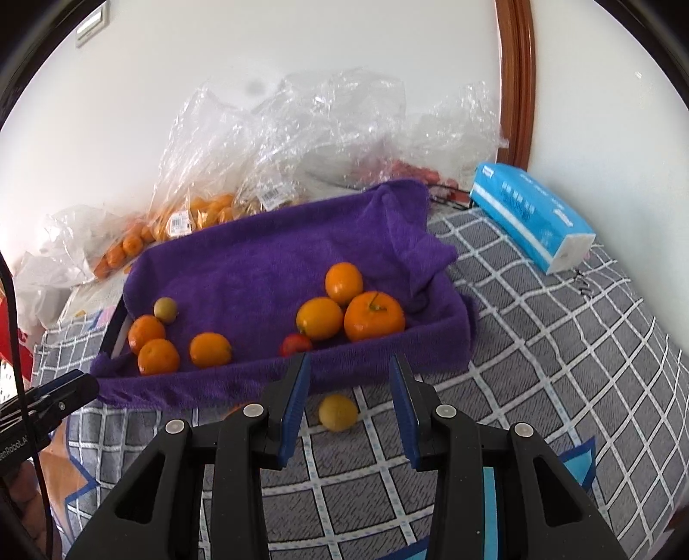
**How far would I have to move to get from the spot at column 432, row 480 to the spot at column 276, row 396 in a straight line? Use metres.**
About 0.114 metres, straight-line.

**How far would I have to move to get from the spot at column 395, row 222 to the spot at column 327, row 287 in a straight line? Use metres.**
About 0.101 metres, straight-line.

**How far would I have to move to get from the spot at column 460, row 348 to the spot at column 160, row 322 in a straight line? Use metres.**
About 0.259 metres, straight-line.

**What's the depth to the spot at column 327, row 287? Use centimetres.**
Approximately 21.7 centimetres.

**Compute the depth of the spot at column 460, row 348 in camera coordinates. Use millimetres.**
Depth: 168 millimetres.

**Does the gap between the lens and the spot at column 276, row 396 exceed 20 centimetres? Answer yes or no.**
no

